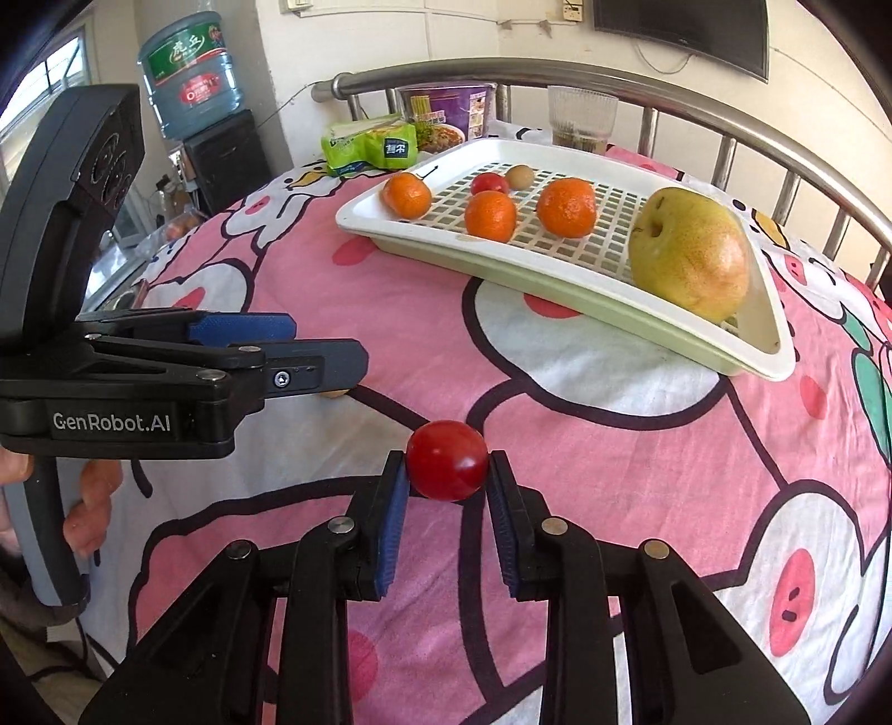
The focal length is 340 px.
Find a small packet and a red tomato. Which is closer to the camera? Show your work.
Small packet: at (385, 142), depth ~ 32.2 cm
Red tomato: at (447, 457), depth ~ 10.6 cm
Compare the depths: 10.6 < 32.2
Closer: red tomato
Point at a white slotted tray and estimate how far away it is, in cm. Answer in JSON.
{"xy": [586, 275], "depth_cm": 15.2}
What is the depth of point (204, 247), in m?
0.300
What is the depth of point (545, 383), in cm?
16.1
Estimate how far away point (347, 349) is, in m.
0.123
